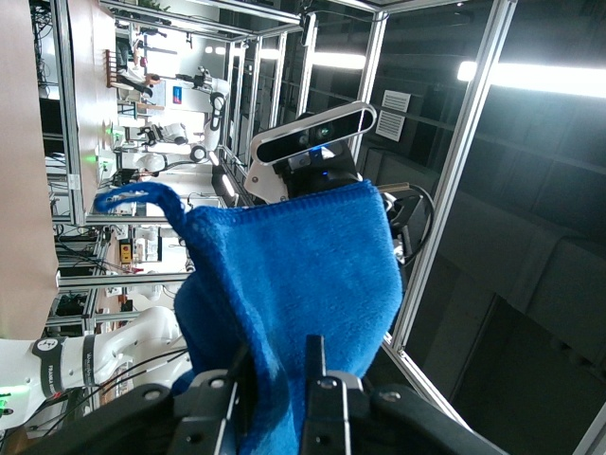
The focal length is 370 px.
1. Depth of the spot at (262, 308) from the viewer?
Its depth is about 5.7 inches.
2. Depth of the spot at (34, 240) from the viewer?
Its depth is about 44.2 inches.
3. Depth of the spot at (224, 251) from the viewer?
Its depth is about 5.4 inches.
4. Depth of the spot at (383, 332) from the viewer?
Its depth is about 6.6 inches.
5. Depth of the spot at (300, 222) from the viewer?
Its depth is about 6.4 inches.
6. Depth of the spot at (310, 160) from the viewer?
Its depth is about 11.8 inches.
